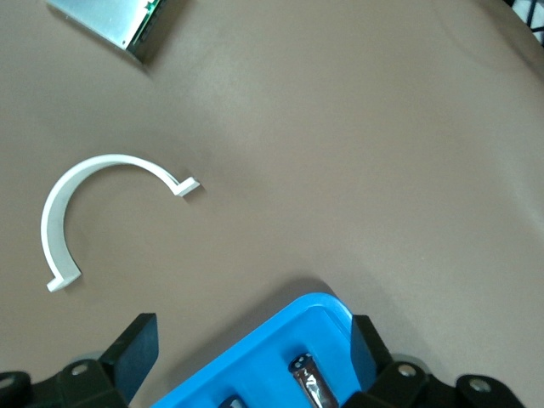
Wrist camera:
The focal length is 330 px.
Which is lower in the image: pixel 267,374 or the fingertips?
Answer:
pixel 267,374
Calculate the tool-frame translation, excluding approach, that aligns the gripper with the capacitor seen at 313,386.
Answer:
right by 5.1 cm and down by 14.4 cm
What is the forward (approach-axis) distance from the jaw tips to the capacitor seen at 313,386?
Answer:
17.3 cm
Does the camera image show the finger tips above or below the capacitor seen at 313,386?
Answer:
above
